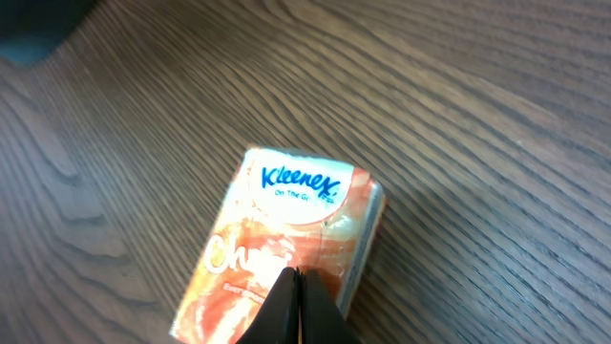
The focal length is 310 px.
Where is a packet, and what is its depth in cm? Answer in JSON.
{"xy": [300, 213], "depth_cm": 10.2}
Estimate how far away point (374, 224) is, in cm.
11.3
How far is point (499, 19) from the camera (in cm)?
12.8
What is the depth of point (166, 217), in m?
0.154
